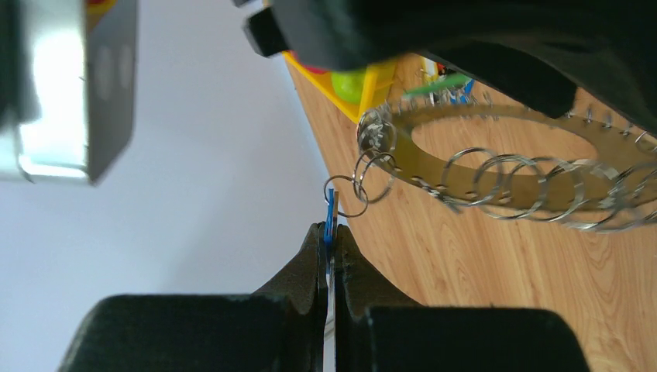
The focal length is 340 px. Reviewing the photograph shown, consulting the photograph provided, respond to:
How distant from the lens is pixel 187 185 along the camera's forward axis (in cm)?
67.8

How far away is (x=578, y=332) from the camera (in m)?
0.410

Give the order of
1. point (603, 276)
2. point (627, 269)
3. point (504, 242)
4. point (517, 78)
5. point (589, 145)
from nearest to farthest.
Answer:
1. point (517, 78)
2. point (589, 145)
3. point (627, 269)
4. point (603, 276)
5. point (504, 242)

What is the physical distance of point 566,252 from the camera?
0.375 metres

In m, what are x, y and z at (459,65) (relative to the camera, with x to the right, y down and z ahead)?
(0.040, -0.040, 0.106)

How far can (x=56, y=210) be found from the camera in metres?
0.583

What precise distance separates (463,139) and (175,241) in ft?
1.883

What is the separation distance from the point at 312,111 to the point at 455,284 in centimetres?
44.6

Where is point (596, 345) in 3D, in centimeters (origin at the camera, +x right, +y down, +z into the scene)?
(31.3, 18.7, 39.7)

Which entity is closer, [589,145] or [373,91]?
[589,145]

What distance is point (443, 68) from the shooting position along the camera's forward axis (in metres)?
0.402

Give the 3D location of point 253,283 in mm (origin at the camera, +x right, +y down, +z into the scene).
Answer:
(-183, 213, 757)

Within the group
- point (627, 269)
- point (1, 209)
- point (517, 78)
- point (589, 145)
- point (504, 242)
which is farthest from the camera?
point (1, 209)

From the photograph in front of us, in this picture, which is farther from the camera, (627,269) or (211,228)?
(211,228)

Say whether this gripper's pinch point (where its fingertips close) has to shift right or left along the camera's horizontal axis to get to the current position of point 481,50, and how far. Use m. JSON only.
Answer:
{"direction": "right", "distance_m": 0.048}

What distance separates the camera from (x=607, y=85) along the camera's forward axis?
0.071 metres

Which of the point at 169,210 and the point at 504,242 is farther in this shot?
the point at 169,210

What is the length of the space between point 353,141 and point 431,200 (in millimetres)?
197

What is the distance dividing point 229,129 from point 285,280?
0.675m

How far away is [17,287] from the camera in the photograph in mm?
571

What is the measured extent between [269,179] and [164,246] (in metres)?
0.253

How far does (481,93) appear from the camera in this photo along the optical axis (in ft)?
1.228

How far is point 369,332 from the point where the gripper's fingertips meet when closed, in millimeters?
113

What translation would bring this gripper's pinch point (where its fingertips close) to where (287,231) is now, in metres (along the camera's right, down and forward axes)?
(-0.110, 0.081, 0.636)

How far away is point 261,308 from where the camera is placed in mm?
33

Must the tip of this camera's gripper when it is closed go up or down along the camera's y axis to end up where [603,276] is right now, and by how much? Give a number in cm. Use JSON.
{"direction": "down", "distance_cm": 7.5}

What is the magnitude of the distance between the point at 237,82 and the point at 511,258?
1.988 feet
